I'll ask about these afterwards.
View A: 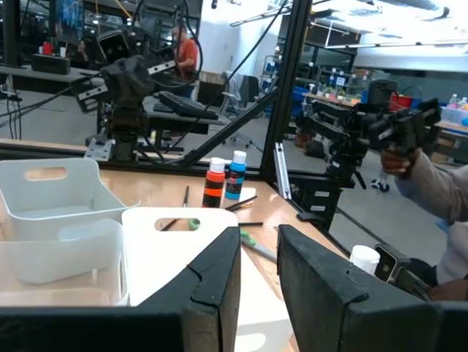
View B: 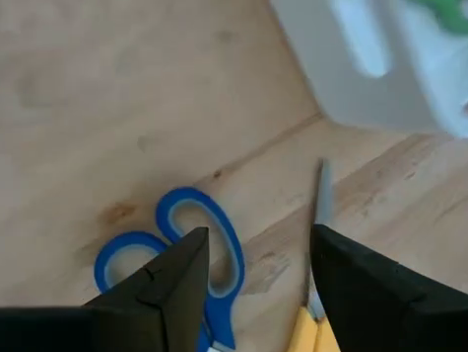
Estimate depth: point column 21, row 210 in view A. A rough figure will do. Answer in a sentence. Its depth is about 18 inches.
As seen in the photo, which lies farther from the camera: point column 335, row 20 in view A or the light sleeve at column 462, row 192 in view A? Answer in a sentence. Point column 335, row 20 in view A is more distant.
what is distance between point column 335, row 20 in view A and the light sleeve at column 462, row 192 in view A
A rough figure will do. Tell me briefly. 180 inches or so.
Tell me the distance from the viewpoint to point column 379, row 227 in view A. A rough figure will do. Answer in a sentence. Its depth is about 108 inches.
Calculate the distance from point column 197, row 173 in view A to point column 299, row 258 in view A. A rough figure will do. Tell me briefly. Approximately 28 inches.
